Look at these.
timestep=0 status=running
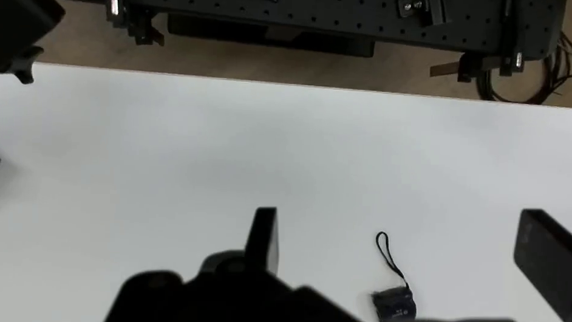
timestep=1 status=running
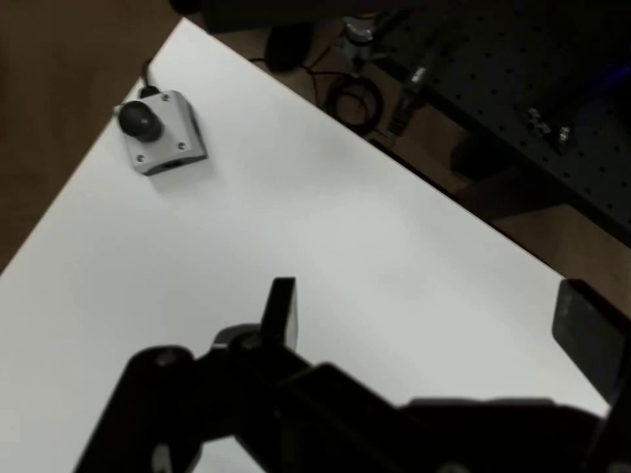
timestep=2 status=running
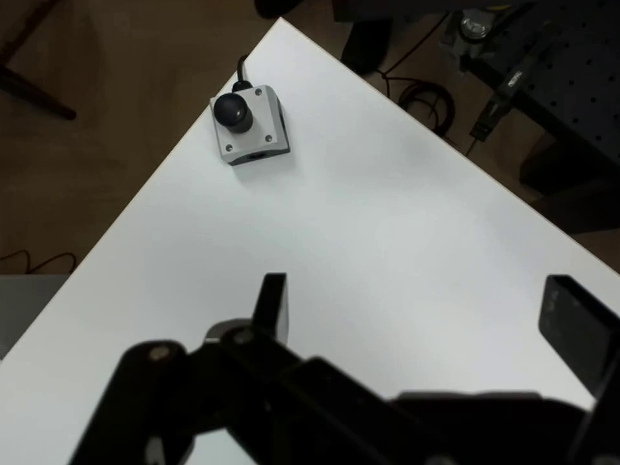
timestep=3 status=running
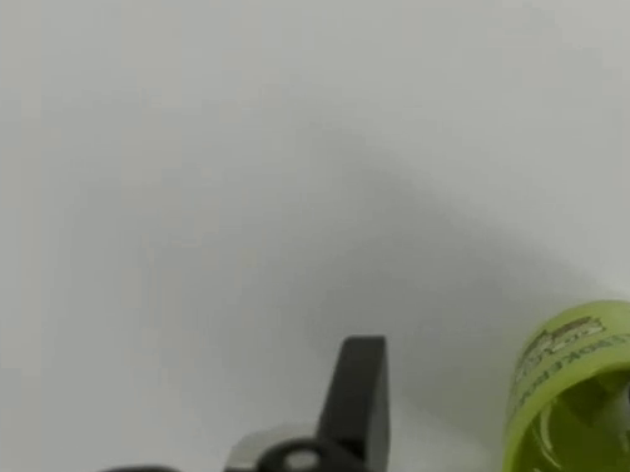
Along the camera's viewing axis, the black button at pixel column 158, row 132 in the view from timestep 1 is 544 millimetres out.
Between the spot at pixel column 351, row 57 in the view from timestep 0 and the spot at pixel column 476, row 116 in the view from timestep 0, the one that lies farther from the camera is the spot at pixel column 351, row 57 in the view from timestep 0.
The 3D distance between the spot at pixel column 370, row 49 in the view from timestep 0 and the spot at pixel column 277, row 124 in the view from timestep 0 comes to 734 millimetres.
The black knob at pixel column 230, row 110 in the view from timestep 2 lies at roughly 521 millimetres from the camera.
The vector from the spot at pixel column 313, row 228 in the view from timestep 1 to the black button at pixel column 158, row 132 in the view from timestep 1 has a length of 210 millimetres.
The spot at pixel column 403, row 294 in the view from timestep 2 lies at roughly 578 millimetres from the camera.
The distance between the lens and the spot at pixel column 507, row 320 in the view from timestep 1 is 589 millimetres.
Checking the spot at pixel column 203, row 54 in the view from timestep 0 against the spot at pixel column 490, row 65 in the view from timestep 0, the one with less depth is the spot at pixel column 490, row 65 in the view from timestep 0.
